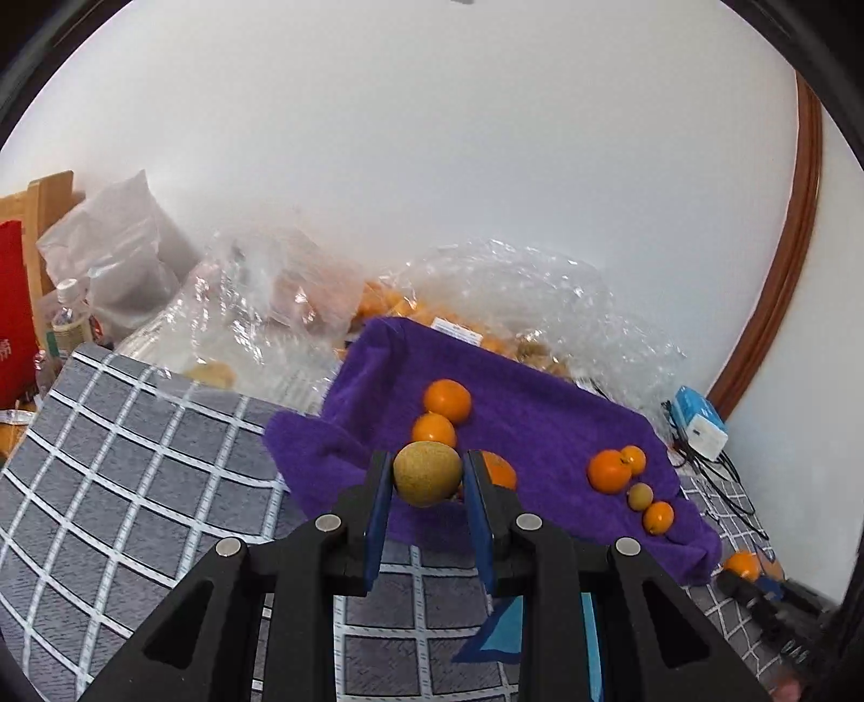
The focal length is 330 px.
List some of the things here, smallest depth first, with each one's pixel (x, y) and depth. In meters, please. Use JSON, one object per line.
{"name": "clear plastic bag", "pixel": [261, 316], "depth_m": 0.260}
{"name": "purple towel", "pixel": [548, 428], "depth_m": 0.321}
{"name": "black cable", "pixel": [703, 466], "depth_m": 0.379}
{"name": "blue and white box", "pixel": [704, 431], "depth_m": 0.398}
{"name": "clear plastic bag", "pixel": [554, 314], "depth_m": 0.419}

